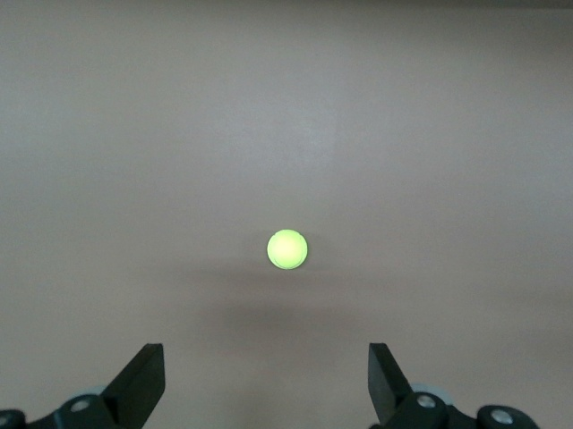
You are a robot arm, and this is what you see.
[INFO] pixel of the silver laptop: not in this picture
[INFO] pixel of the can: not visible
